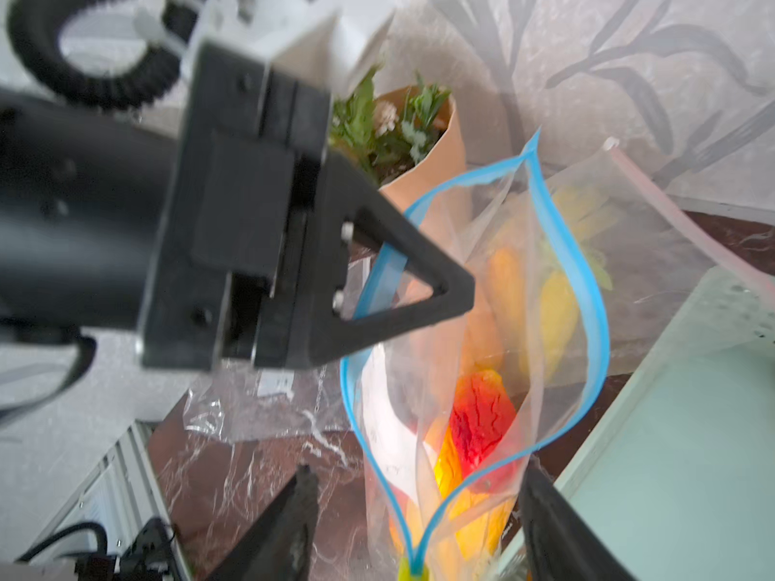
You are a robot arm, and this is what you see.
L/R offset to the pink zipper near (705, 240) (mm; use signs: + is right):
+261
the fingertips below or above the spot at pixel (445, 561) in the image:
above
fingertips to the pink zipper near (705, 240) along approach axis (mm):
223
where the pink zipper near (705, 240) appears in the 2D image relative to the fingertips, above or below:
above
